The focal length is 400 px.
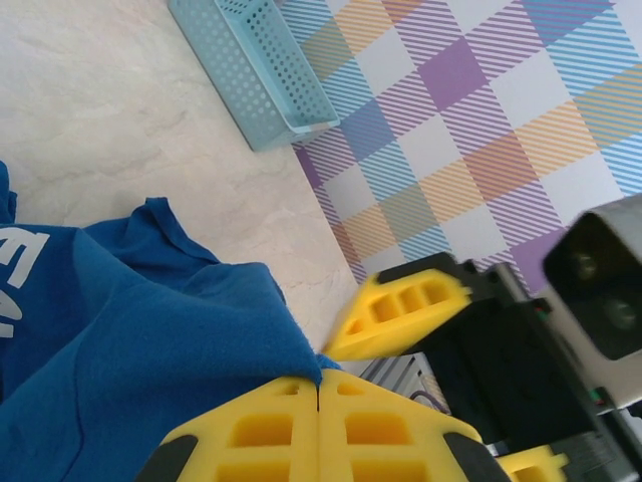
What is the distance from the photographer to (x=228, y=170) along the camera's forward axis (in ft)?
1.87

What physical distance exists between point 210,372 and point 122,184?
1.217ft

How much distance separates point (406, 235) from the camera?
29.56 inches

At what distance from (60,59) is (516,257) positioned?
70.1 cm

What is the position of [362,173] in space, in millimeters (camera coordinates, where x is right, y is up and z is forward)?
(92, 135, 769)

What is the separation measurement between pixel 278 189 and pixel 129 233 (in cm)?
30.6

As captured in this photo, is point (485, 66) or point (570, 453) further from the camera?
point (485, 66)

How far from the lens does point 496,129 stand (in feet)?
2.12

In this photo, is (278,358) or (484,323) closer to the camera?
(278,358)

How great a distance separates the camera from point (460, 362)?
0.19m

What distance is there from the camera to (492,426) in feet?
0.57

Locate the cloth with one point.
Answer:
(141, 341)

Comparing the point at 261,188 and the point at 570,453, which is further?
the point at 261,188

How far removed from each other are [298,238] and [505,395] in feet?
1.60

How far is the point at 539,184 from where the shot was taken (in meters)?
0.63

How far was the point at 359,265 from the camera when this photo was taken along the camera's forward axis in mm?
809

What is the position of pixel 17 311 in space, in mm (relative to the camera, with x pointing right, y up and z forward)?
(-195, -46, 256)

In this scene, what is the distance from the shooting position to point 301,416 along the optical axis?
0.07 meters
